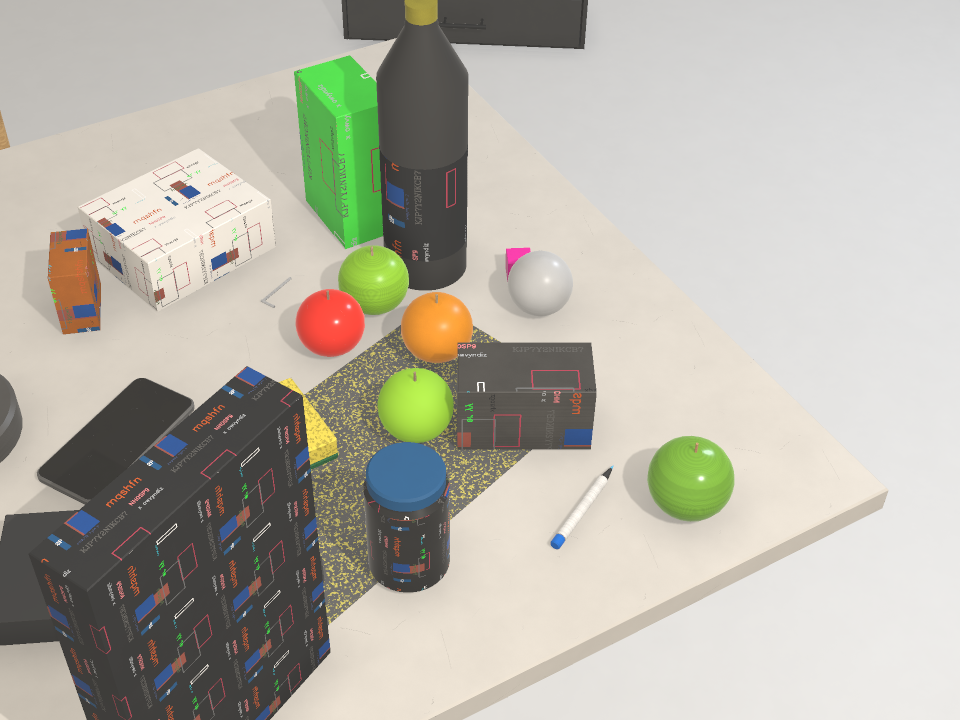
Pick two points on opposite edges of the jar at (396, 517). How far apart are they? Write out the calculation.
Real span ≈ 6.7 cm
Opposite edges: (365, 517), (449, 517)
Span in the image = 449 - 365 = 84 px
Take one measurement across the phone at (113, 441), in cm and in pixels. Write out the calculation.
Real span ≈ 14.7 cm
Opposite edges: (60, 491), (170, 389)
Span in the image = sqrt((170 - 60)^2 + (491 - 389)^2) = 150 px
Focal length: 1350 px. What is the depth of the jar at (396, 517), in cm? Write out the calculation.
Distance = focal length * real span / span in the image = 1350 * 6.7 / 84 = 107.7 cm
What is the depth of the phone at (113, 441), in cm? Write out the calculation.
Distance = focal length * real span / span in the image = 1350 * 14.7 / 150 = 132.3 cm
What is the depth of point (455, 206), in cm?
135.3
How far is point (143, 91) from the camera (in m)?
2.915
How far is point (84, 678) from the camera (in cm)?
86.3
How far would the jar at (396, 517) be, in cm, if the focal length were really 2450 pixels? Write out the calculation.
Distance = focal length * real span / span in the image = 2450 * 6.7 / 84 = 195.4 cm
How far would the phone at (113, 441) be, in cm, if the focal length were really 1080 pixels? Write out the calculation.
Distance = focal length * real span / span in the image = 1080 * 14.7 / 150 = 105.8 cm
